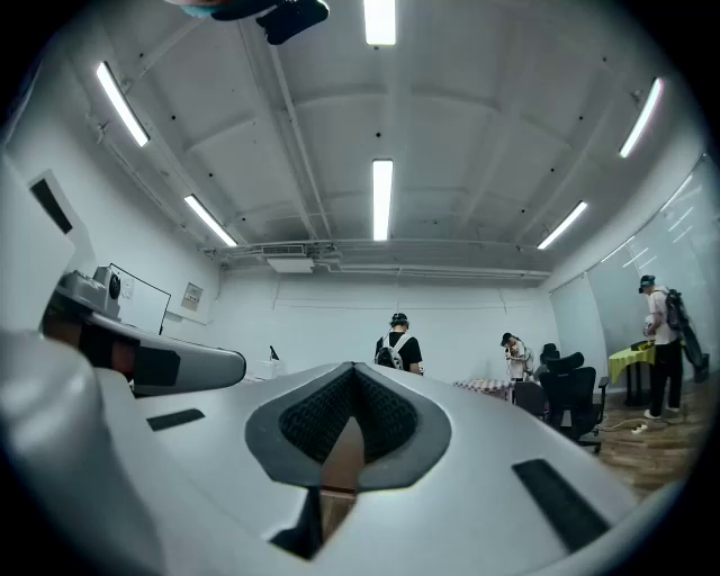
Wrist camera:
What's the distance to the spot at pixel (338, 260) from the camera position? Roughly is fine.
approx. 3.1 meters

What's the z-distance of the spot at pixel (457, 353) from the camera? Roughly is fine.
approx. 2.7 meters

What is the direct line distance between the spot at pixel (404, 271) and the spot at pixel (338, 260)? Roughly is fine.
approx. 1.3 meters

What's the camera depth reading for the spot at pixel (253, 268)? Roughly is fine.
approx. 3.9 meters

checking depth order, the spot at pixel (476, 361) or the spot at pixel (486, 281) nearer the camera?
the spot at pixel (476, 361)

